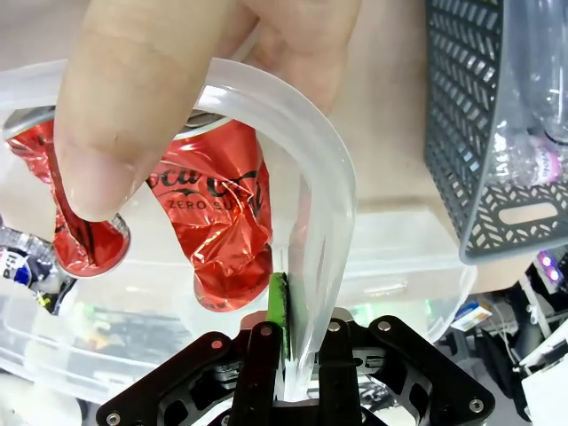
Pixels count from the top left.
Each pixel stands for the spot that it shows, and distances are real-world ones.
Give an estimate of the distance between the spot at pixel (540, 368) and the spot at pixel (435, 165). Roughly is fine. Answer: Approximately 1698 millimetres.
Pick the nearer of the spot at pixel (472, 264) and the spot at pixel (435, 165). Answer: The spot at pixel (472, 264).
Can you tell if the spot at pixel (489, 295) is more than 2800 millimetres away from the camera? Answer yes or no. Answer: No.
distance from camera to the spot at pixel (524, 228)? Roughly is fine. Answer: Approximately 256 millimetres.
